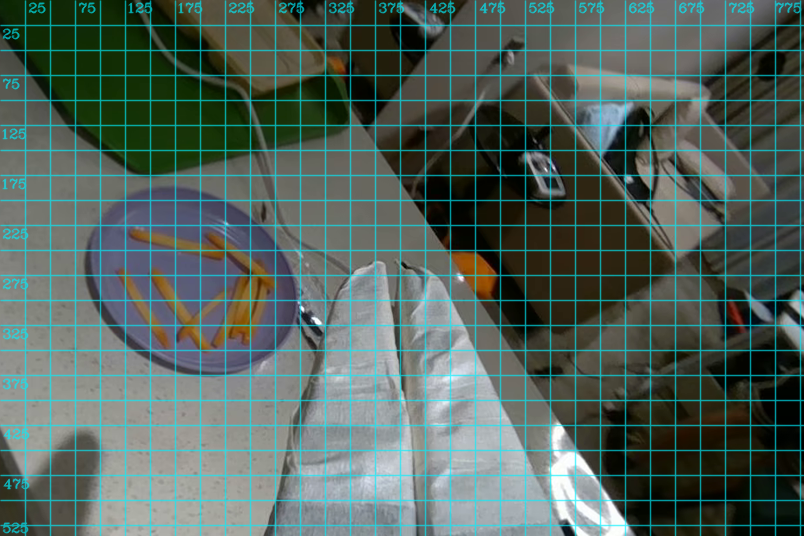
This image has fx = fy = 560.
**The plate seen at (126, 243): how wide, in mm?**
Probably around 187mm.

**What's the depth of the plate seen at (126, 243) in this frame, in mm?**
Approximately 486mm.

